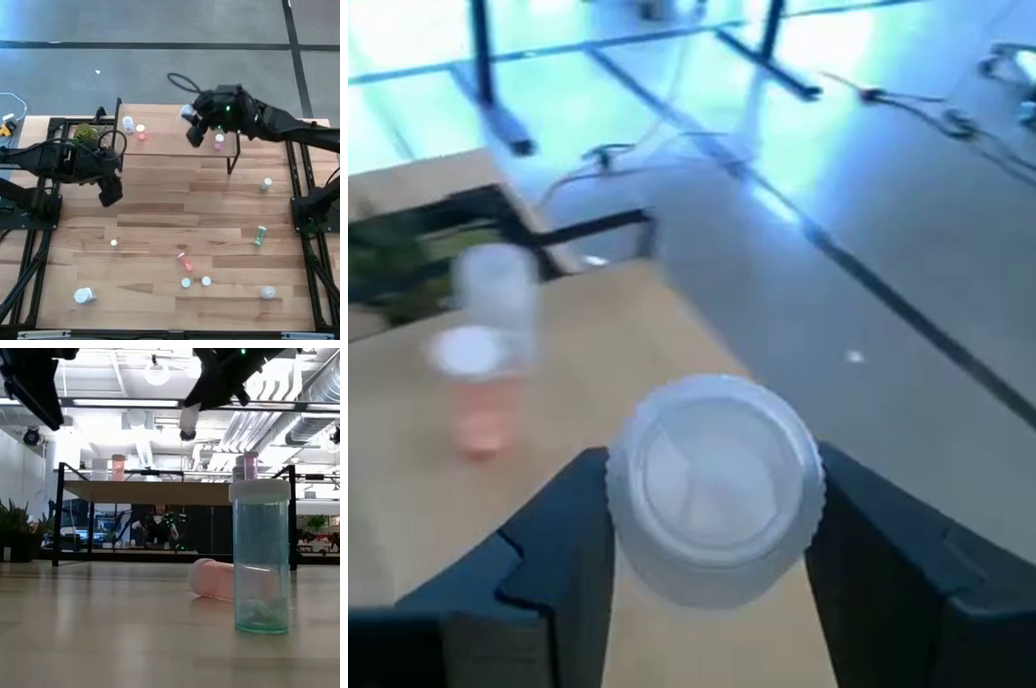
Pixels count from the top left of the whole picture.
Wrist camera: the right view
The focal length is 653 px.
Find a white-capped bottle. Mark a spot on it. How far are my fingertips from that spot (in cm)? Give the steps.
Where the fingertips would meet: at (712, 474), depth: about 10.9 cm
White-capped bottle: at (713, 492), depth: about 9.1 cm
Ahead = object depth - fingertip depth = 9.1 - 10.9 = -1.8 cm
Right of the fingertips: about -0.2 cm
Down from the fingertips: about -0.1 cm
Straight-line distance = sqrt(ahead^2 + right^2 + down^2) = sqrt((-1.8)^2 + (-0.2)^2 + (-0.1)^2) = 1.8 cm
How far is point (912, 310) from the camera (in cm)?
197.0
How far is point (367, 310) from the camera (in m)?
0.524
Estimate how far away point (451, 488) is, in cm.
28.2
